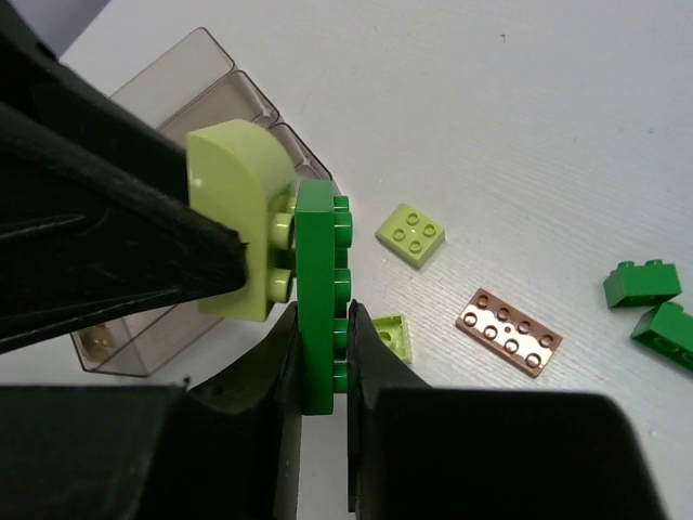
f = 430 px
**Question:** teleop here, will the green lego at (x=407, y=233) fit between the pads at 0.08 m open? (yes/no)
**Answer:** yes

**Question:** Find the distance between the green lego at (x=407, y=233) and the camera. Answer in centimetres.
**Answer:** Estimated at 32.1 cm.

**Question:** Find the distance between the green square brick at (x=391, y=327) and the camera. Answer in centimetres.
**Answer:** Somewhere near 30.7 cm.

